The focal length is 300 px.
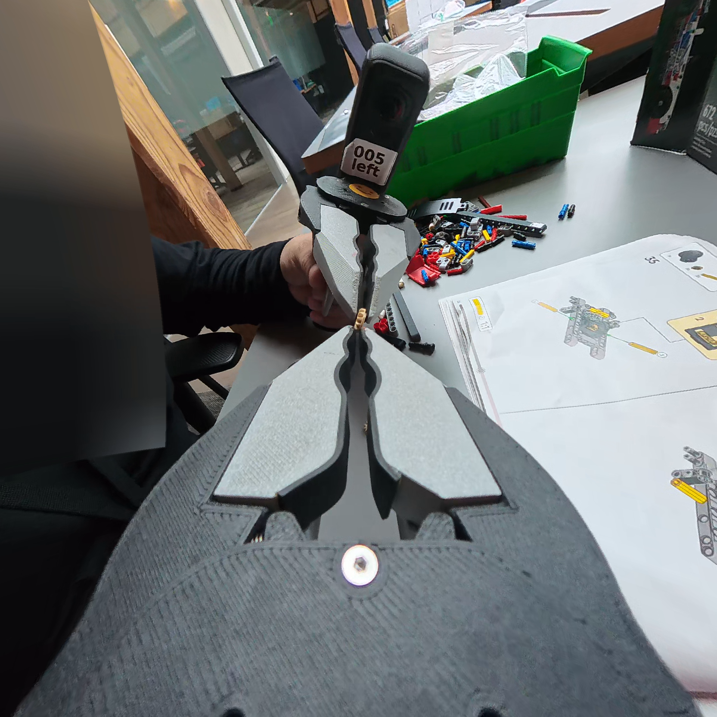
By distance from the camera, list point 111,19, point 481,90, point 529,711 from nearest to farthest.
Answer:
1. point 529,711
2. point 481,90
3. point 111,19

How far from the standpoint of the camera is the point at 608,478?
15.8cm

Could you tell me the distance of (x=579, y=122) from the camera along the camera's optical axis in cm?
45.5

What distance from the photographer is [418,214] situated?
416 mm

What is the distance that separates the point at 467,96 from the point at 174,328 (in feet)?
1.875

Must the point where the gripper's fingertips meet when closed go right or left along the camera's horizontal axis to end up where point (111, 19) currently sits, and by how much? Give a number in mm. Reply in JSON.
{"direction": "left", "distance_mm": 2350}

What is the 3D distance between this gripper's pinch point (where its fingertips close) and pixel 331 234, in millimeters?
70

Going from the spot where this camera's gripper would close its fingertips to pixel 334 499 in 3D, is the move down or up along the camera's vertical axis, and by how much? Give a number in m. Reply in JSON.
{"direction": "down", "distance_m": 0.050}

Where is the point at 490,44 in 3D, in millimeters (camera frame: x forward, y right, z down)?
(473, 208, -495)

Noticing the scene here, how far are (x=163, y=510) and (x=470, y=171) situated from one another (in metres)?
0.514

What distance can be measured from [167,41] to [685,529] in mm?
5112

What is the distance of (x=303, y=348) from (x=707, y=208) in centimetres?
39.0

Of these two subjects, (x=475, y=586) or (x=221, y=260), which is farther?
(x=221, y=260)

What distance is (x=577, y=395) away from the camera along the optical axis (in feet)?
0.634

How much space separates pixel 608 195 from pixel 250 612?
0.446 metres

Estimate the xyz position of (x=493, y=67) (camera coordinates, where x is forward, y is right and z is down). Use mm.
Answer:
(468, 211, -454)

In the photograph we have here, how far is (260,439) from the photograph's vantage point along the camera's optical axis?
0.077 m

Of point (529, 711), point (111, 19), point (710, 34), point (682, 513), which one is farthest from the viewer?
point (111, 19)

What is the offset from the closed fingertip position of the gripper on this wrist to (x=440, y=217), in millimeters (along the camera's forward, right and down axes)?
(248, 109, -174)

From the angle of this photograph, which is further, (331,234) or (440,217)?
(440,217)

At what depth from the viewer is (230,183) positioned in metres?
4.347

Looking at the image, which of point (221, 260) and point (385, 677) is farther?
point (221, 260)

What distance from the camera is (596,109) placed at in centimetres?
46.3

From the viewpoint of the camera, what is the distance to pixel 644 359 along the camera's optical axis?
0.194 meters

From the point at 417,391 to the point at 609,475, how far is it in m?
0.141

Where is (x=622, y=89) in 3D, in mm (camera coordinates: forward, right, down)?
(471, 413, -420)

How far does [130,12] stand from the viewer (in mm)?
2963
